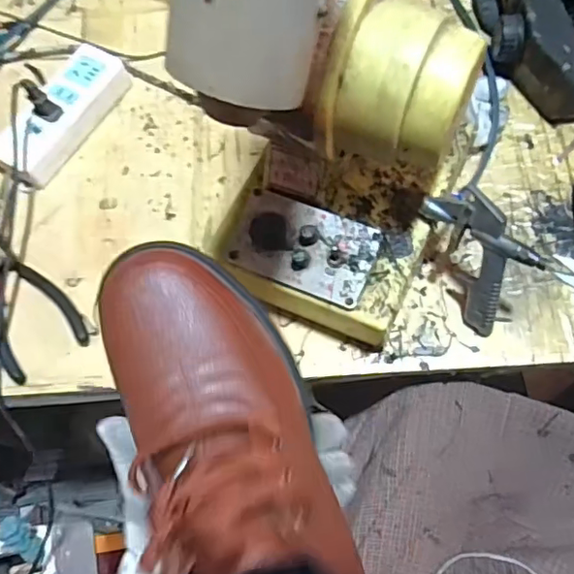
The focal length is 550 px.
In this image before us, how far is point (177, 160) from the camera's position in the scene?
58.5 centimetres

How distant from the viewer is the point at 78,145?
602 millimetres

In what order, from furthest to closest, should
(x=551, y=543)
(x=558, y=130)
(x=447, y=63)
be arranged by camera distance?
(x=558, y=130) → (x=551, y=543) → (x=447, y=63)

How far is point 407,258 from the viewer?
0.45 meters

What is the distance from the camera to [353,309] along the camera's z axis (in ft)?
1.43

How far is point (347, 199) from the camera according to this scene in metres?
0.48

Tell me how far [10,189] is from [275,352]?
1.263ft

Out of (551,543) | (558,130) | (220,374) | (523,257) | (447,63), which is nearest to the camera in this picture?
(220,374)

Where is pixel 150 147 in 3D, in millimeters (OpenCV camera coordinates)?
(-136, -140, 593)

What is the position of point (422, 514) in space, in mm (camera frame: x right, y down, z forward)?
(112, 187, 432)

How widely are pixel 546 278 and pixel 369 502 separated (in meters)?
0.26

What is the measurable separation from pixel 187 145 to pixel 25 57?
0.22m

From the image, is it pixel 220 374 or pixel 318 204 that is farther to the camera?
pixel 318 204

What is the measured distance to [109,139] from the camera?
0.60 meters

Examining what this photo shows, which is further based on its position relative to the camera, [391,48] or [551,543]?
[551,543]

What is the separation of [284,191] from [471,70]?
0.587 feet

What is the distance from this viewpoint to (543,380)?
0.95 m

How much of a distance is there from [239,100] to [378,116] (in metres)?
0.14

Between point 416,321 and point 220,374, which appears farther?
point 416,321

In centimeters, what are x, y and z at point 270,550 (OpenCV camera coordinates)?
(-0.7, 11.1, 22.5)

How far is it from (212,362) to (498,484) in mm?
299

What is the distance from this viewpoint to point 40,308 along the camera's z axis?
54.2 cm

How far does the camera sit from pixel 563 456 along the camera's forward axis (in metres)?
0.47
